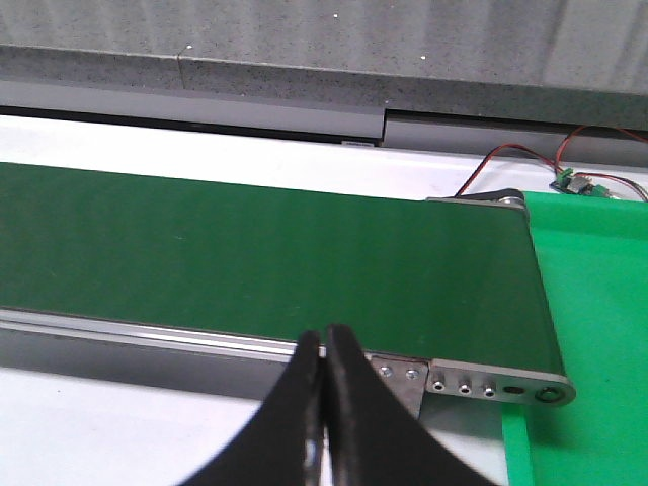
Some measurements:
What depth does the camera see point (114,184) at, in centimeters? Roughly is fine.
40 centimeters
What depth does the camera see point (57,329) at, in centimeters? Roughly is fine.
31 centimeters
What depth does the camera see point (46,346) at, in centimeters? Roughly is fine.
35 centimeters
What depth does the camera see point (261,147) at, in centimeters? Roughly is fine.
57 centimeters
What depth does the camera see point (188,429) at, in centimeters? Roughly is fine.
32 centimeters
